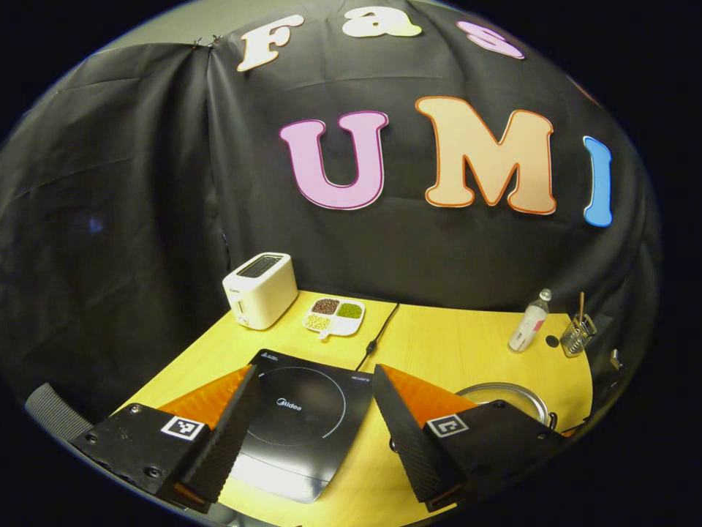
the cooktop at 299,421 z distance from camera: 30 centimetres.
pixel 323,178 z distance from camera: 59 centimetres.
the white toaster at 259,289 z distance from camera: 53 centimetres.
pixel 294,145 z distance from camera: 56 centimetres.
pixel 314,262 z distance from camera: 72 centimetres.
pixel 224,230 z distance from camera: 75 centimetres.
